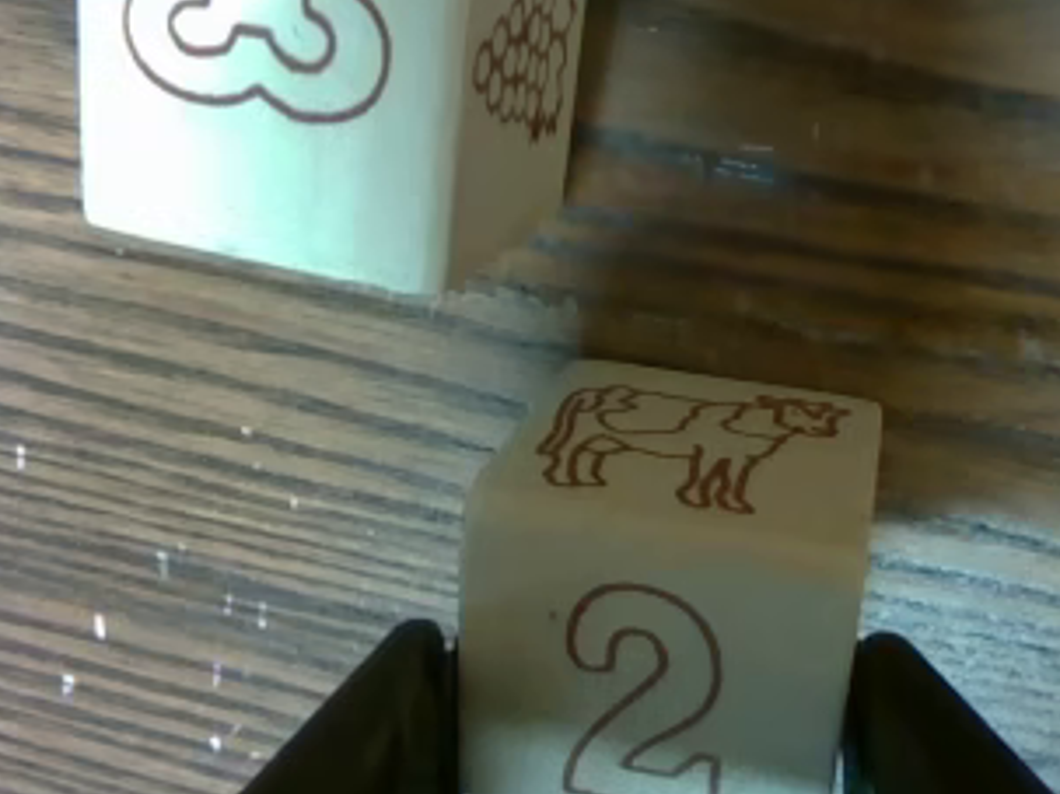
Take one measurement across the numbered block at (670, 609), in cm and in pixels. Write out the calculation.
Physical size: about 3.0 cm
Endpoints: (463, 578), (854, 638)
Size in pixels = sqrt((854 - 463)^2 + (638 - 578)^2) = 396 px
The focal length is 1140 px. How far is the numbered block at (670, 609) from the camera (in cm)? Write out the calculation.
Distance = focal length * physical size / size in pixels = 1140 * 3.0 / 396 = 8.6 cm
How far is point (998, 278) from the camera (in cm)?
10.3
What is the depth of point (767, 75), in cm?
10.2
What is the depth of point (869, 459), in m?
0.10
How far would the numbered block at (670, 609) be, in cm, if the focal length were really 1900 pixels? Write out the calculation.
Distance = focal length * physical size / size in pixels = 1900 * 3.0 / 396 = 14.4 cm
